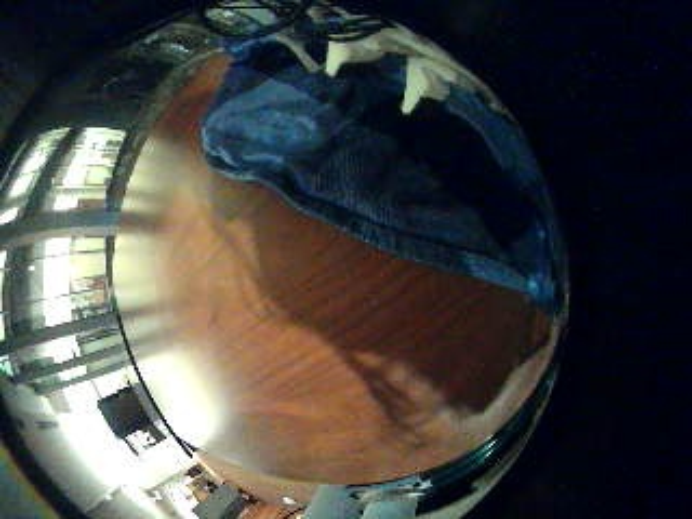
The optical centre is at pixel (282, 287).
<question>Depth to point (208, 189), please.
a: 4.4 cm
b: 6.5 cm
c: 9.6 cm</question>
<answer>c: 9.6 cm</answer>
<question>What's the z-distance of point (297, 357) from the camera?
a: 4.7 cm
b: 13.1 cm
c: 2.8 cm
d: 7.8 cm</question>
<answer>d: 7.8 cm</answer>
<question>I need to know which is nearer the camera, point (349, 275) or point (154, 312).
a: point (349, 275)
b: point (154, 312)</question>
<answer>a: point (349, 275)</answer>
<question>How far away does point (267, 383) sit from the point where this was shot?
a: 15.5 cm
b: 9.1 cm</question>
<answer>b: 9.1 cm</answer>
<question>What is the Euclidean distance between point (154, 312) and point (223, 364)?
a: 23.3 cm
b: 13.8 cm</question>
<answer>b: 13.8 cm</answer>
<question>What is the distance between the camera and point (195, 206)?
a: 22.1 cm
b: 5.0 cm
c: 10.5 cm</question>
<answer>c: 10.5 cm</answer>
